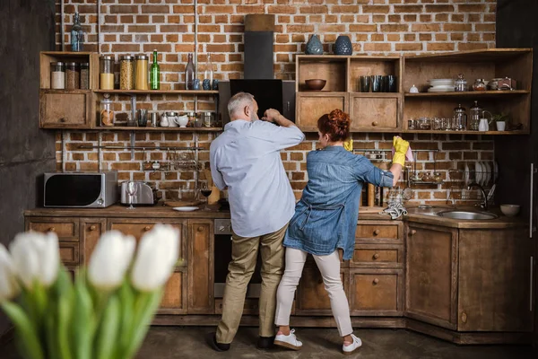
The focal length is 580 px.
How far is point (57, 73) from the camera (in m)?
4.80
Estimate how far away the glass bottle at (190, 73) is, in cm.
490.2
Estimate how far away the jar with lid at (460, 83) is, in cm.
462.9
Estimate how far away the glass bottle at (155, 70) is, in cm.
488.3
